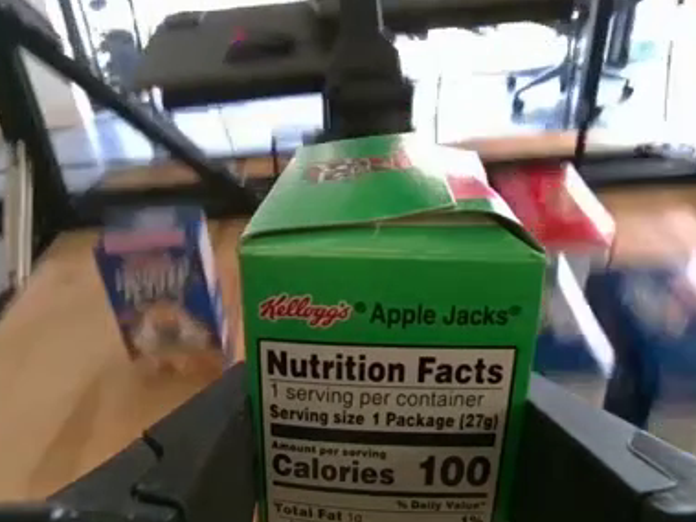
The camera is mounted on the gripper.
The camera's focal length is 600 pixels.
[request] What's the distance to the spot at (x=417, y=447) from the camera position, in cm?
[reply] It's about 8.7 cm away.
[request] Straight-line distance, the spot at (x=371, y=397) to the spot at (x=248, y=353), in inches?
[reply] Around 0.7 in.
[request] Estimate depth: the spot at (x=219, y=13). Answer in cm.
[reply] 129.3 cm from the camera.
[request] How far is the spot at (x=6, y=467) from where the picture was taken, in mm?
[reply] I'd estimate 389 mm.
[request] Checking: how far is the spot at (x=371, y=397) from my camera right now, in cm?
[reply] 8.6 cm, roughly.
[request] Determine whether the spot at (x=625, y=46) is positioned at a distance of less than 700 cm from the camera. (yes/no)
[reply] Yes
